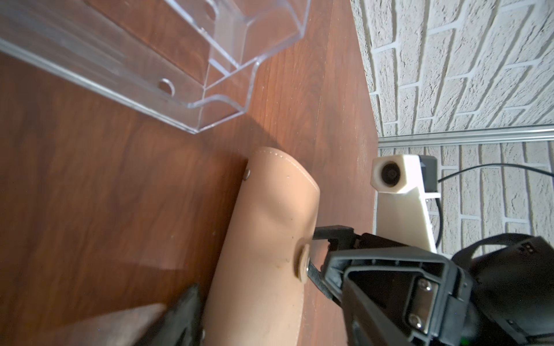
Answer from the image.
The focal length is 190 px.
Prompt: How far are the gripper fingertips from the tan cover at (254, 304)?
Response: It measures 11 mm.

